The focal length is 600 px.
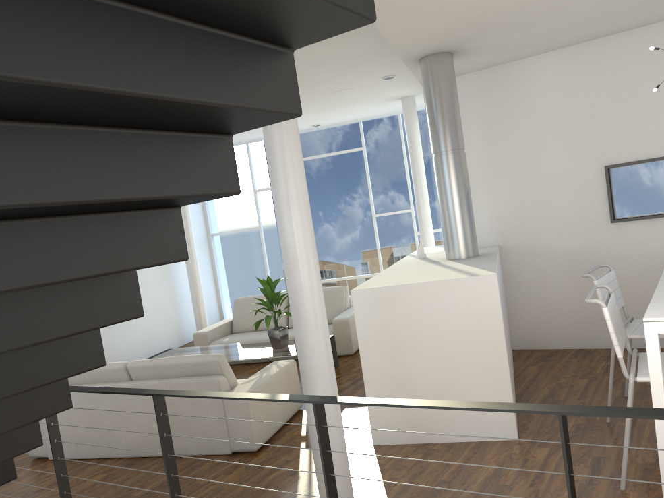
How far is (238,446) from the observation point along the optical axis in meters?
3.33

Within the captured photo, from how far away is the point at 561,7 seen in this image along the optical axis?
3.32 m

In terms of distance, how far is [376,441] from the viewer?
316 centimetres

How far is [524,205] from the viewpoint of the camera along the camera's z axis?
4559 millimetres

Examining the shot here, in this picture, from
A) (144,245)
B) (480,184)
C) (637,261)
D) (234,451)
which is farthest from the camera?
(480,184)

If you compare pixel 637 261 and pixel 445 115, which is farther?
pixel 637 261

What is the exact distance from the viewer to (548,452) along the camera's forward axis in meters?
2.77

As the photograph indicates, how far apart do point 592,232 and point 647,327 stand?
2.46m

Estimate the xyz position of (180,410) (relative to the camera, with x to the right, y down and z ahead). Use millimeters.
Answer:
(-866, 928, 3411)

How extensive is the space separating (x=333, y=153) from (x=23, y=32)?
22.3 feet

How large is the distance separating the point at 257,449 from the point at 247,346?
1.74m

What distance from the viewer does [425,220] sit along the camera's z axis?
20.9ft

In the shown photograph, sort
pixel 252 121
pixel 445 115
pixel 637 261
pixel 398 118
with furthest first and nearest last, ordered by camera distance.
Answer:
pixel 398 118, pixel 637 261, pixel 445 115, pixel 252 121

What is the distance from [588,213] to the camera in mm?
4327

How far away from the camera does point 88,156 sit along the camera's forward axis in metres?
1.29

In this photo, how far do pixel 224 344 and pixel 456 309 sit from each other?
9.26 ft

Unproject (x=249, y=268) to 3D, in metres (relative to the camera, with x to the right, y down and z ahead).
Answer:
(-1.12, 0.27, 8.13)

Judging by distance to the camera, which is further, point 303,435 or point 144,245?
point 303,435

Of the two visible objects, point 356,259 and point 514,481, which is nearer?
point 514,481

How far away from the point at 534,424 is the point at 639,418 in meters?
1.99

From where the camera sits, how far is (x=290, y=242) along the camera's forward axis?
245 cm

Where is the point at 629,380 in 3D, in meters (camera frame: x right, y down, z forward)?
(1.14, 0.50, 2.27)

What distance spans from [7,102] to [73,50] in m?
0.15
